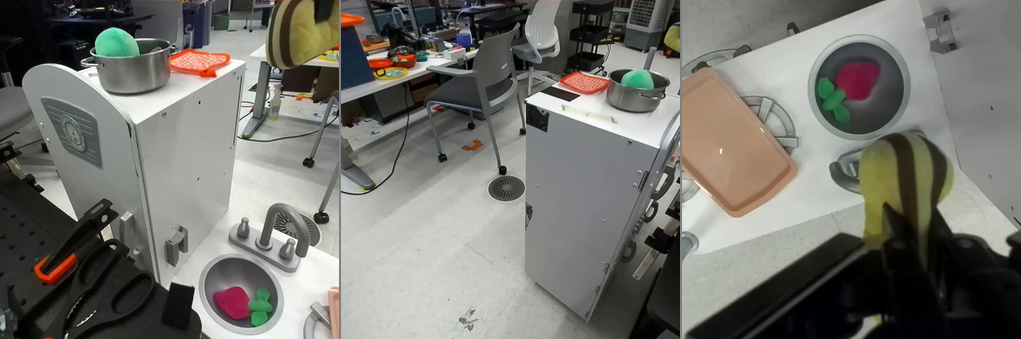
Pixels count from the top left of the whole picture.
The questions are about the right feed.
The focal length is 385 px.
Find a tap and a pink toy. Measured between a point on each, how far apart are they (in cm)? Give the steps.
Tap: at (845, 182), depth ~ 51.8 cm
Pink toy: at (859, 79), depth ~ 63.3 cm
Difference across the image ~ 17.3 cm
Depth difference = 63.3 - 51.8 = 11.5 cm
Total distance = sqrt(difference across the image**2 + depth difference**2) = sqrt(17.3**2 + 11.5**2) = 20.8 cm
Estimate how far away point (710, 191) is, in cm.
64.7
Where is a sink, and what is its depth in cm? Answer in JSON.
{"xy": [885, 111], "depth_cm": 64.5}
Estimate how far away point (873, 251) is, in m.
0.133
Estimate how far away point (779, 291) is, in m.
0.103
